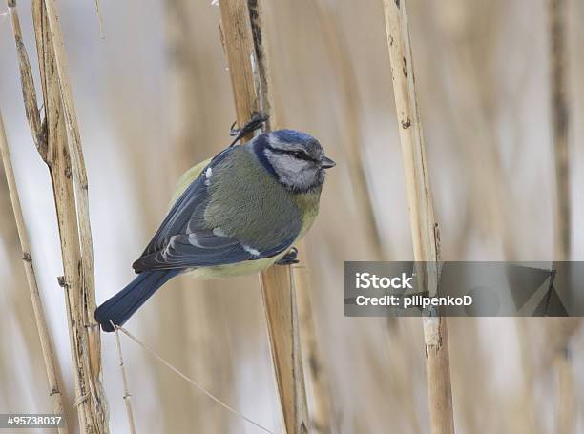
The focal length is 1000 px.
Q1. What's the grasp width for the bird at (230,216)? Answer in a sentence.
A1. It's about 5.0 cm across.

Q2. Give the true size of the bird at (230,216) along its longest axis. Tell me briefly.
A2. About 11.5 cm, I think.

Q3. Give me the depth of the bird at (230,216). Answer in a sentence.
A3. The camera is 40.7 cm from the bird at (230,216).

